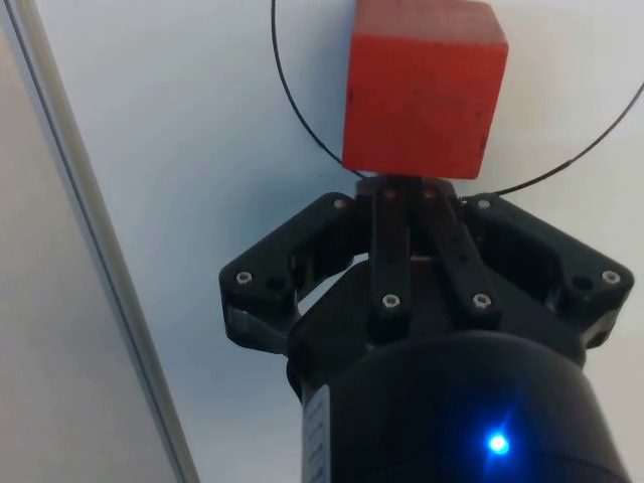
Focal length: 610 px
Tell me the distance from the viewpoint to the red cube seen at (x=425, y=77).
17.7 centimetres
